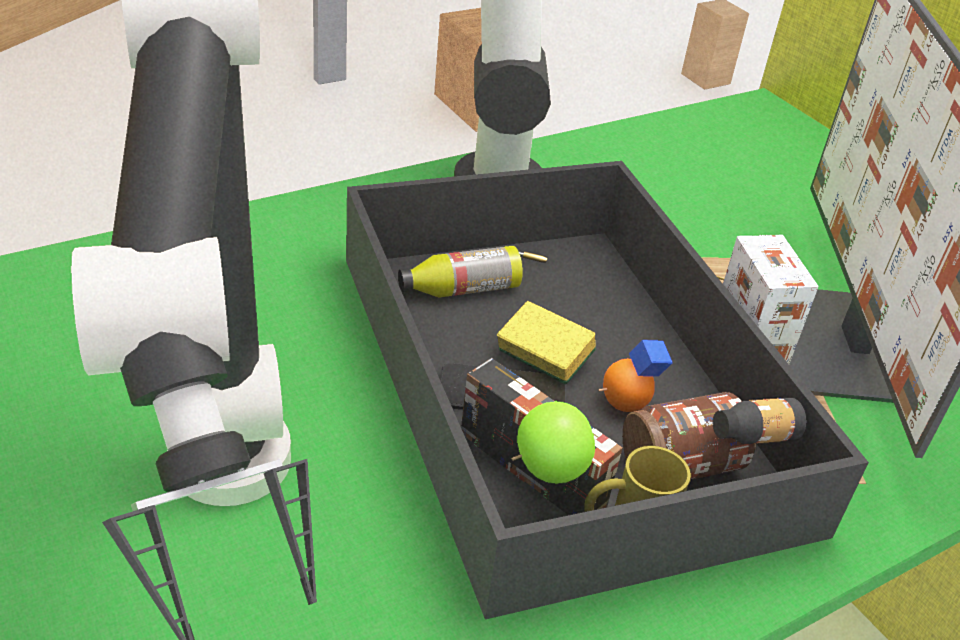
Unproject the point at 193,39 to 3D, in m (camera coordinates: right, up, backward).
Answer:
(-0.230, 0.226, -0.830)

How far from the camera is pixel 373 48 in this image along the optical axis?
401.0 cm

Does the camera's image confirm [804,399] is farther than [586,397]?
No

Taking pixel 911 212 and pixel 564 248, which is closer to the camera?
pixel 911 212

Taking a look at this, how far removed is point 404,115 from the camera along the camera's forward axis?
11.856 ft

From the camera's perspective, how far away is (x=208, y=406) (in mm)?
781

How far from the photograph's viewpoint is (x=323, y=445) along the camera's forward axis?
3.792 feet

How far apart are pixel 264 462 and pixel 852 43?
4.206 feet

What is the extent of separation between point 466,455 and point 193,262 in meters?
0.349

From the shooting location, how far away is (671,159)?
1.735 meters

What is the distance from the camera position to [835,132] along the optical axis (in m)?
1.468

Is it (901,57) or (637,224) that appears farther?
(637,224)

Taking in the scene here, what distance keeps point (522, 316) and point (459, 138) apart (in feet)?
7.602

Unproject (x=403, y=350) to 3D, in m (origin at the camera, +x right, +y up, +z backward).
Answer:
(-0.087, -0.035, -1.172)

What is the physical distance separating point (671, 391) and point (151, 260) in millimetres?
712

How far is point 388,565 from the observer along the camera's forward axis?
103.7cm

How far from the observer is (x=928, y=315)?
1123 mm
